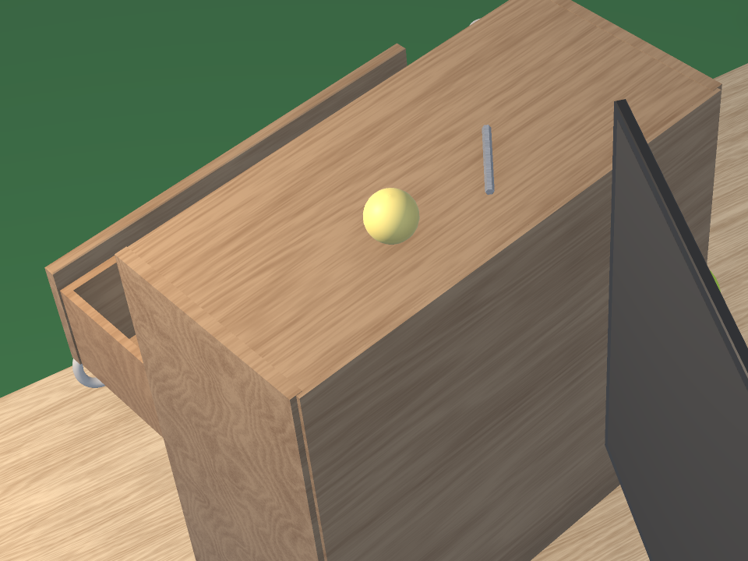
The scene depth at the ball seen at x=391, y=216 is 1.2 metres.
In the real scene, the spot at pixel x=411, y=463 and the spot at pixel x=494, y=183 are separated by 0.2 metres, point to point.
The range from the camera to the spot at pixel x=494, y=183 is 1.3 metres.
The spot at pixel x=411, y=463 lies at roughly 1.3 metres from the camera.
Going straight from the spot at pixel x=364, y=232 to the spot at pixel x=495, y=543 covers 0.3 metres.
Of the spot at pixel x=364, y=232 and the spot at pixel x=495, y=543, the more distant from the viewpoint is the spot at pixel x=495, y=543.
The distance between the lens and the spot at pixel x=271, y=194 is 1.3 metres.
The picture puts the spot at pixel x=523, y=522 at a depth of 1.5 metres.
